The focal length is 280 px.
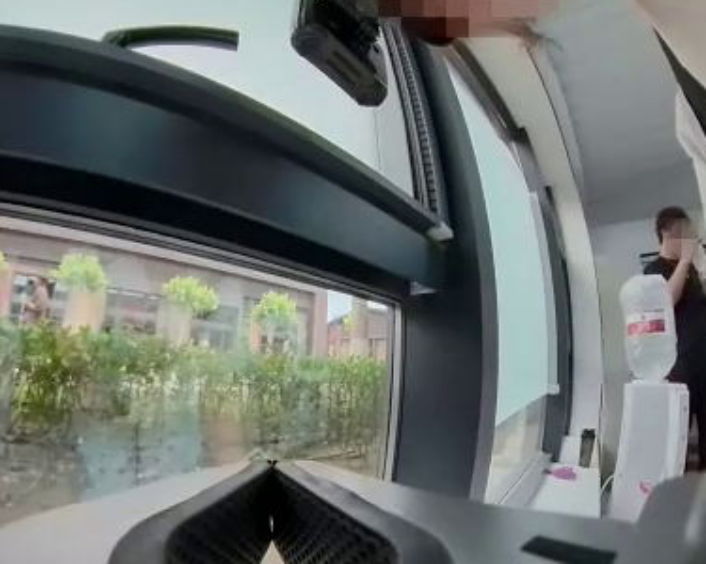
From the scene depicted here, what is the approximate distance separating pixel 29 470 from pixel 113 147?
265 mm

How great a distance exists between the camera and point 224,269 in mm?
264

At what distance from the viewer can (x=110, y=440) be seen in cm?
15.8

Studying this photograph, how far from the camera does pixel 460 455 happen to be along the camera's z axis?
34.0 centimetres

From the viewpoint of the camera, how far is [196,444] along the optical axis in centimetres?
21.4

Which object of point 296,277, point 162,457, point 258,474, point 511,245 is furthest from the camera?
point 511,245

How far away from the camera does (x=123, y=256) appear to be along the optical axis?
0.634 ft

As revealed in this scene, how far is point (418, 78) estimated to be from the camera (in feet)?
1.508

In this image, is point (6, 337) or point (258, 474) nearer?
point (258, 474)

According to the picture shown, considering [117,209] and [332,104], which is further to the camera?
[332,104]

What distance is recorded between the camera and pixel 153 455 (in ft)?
0.597

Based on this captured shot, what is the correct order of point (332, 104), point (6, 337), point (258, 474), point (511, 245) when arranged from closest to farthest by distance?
point (258, 474), point (6, 337), point (332, 104), point (511, 245)

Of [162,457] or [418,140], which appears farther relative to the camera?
[418,140]

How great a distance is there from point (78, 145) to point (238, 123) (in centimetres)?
11.3

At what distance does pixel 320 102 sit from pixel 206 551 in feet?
1.477

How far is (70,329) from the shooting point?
0.154 metres

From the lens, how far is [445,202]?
15.83 inches

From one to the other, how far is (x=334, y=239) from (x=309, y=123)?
7.40 inches

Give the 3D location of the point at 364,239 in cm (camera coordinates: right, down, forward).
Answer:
(1.2, -4.1, 28.6)

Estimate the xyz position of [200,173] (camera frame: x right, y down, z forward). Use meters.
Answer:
(-0.096, -0.076, 0.167)

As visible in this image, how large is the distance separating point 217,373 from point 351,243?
0.180 metres

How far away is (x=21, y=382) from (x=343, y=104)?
512 millimetres

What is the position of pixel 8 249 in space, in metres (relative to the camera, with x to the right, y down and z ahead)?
(-0.262, -0.039, 0.121)
